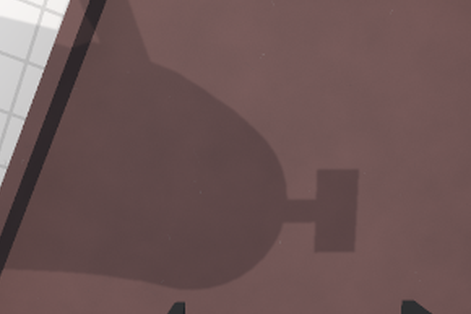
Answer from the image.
> What left/right and up/down correction puts the tray @ (306, 157) dead ahead of the jaws?
1.4 centimetres right, 4.7 centimetres up
> In this image, is the spot at pixel (369, 209) less than 18 centimetres from the tips of the fingers? Write 1 for yes and 0 for no.
1
> Where do I need to move, side to side and up and down, to be pointing at the spot at pixel (447, 209)?
9.0 centimetres right, 1.8 centimetres up
> Give the along-axis distance from the fingertip plane to the tray @ (306, 157).
5.5 centimetres
> aim check on the spot at pixel (395, 306), tolerance 3.6 centimetres
Write 1 for yes and 0 for no.
0
> Advance the TCP 4.3 centimetres along its approach direction: would it remain short of the spot at pixel (395, 306)? Write 1 for yes and 0 for no.
1
